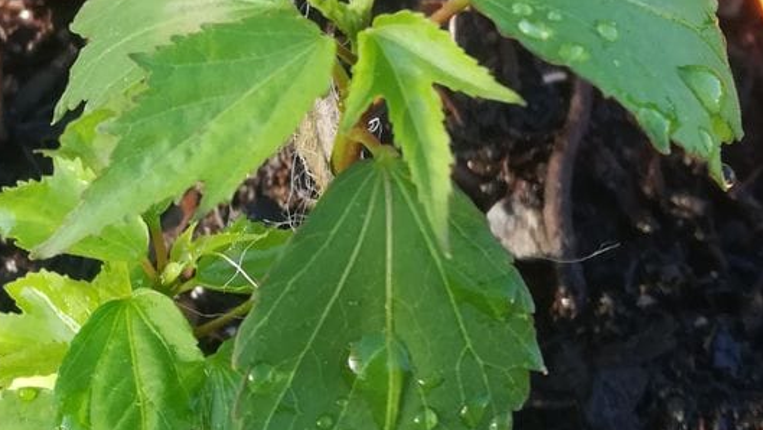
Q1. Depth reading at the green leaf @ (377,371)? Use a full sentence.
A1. Relative to the camera, the green leaf @ (377,371) sits at a depth of 0.280 metres.

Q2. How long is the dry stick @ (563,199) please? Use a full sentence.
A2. Lengthwise, the dry stick @ (563,199) comes in at around 0.058 metres.

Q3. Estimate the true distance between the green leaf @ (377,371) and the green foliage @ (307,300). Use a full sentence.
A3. The straight-line distance between the green leaf @ (377,371) and the green foliage @ (307,300) is 0.016 metres.

